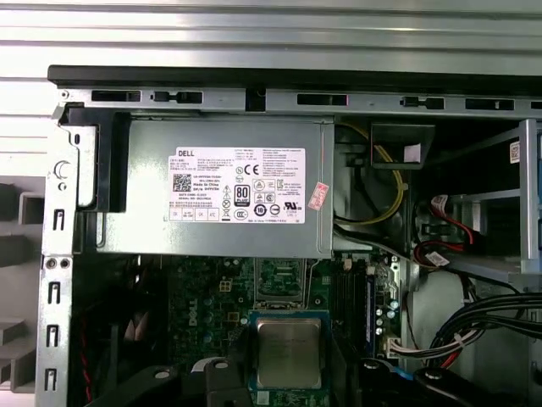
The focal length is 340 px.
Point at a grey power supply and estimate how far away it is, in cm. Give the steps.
Position in the image: (212, 191)
Edge pixels: (127, 185), (332, 187)
Span in the image = sqrt((332 - 127)^2 + (187 - 185)^2) = 205 px
True span: about 11.6 cm
Distance = focal length * true span / span in the image = 340 * 11.6 / 205 = 19.2 cm
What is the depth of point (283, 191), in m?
0.19
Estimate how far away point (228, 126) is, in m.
0.19
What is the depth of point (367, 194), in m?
0.34
